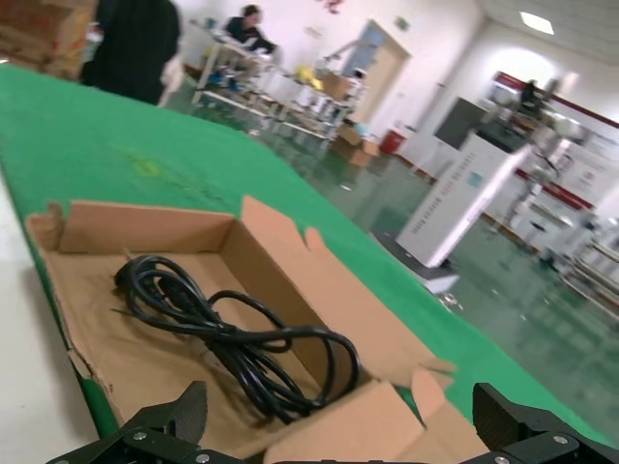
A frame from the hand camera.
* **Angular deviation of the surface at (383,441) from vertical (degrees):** 69
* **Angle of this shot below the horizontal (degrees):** 23
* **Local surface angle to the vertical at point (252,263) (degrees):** 9
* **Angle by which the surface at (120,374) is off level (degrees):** 3
